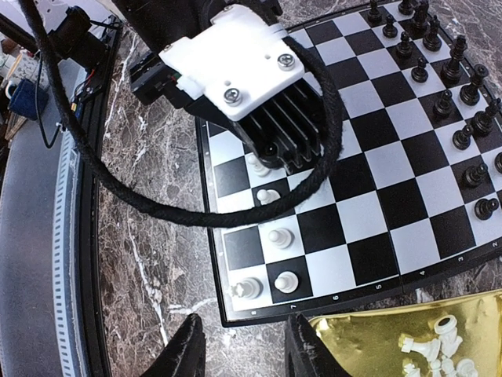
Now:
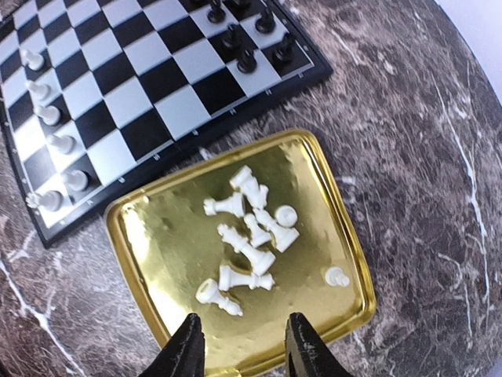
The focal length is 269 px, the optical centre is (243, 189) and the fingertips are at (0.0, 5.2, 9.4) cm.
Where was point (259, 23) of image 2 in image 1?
[498, 158]
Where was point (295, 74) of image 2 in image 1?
out of view
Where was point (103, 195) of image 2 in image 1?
[310, 304]
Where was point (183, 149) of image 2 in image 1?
[405, 285]
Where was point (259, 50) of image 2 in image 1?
[495, 195]
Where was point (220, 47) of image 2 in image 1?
[460, 180]
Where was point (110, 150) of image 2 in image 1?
[331, 262]
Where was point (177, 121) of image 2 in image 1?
[408, 255]
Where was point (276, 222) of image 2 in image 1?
[456, 373]
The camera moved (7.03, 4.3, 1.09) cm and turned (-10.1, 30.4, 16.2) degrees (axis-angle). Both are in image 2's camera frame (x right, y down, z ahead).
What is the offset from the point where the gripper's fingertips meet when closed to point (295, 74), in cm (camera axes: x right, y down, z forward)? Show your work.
Match in image 1: out of view, so can't triangulate
Depth by eye ~ 19.8 cm
Right of the camera ~ 4.1 cm
Down from the camera ~ -9.1 cm
Offset = (right, down, depth) - fingertips = (4.1, -9.1, 19.8) - (0.0, 5.2, 9.4) = (4.1, -14.3, 10.4) cm
Is that point where the fingertips would close? no
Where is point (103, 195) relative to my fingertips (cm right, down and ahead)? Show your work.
Match in image 1: (310, 304)
Lens distortion: too large to triangulate
Depth by eye ~ 18.3 cm
Right of the camera ~ -10.5 cm
Down from the camera ~ 0.4 cm
Offset = (right, down, depth) - fingertips = (-10.5, 0.4, 18.3) - (0.0, 5.2, 9.4) = (-10.5, -4.8, 8.9) cm
Is that point where the fingertips would close? no
